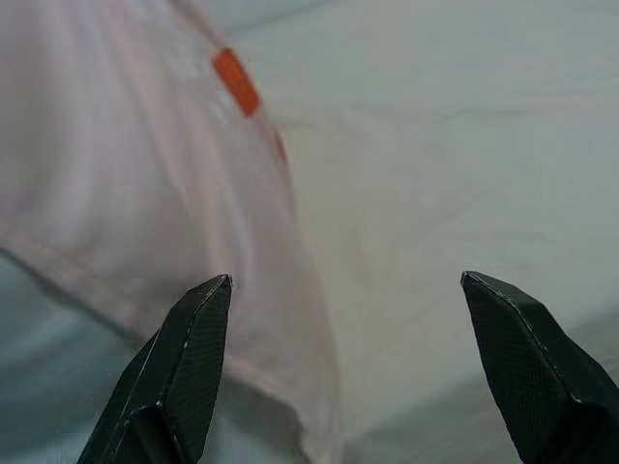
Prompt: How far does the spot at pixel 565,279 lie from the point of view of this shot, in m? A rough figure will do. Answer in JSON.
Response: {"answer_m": 0.29}

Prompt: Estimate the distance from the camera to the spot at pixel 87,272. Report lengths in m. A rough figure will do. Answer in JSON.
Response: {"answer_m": 0.09}

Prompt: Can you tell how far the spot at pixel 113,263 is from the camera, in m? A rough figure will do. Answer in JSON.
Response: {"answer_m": 0.10}

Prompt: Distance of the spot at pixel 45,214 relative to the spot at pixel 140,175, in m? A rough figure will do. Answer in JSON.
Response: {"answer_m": 0.03}

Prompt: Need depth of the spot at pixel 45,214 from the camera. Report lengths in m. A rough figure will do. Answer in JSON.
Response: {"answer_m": 0.09}

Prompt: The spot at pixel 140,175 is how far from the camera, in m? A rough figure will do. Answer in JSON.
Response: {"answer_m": 0.11}

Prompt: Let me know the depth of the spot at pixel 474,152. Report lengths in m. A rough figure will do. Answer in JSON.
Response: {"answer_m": 0.42}

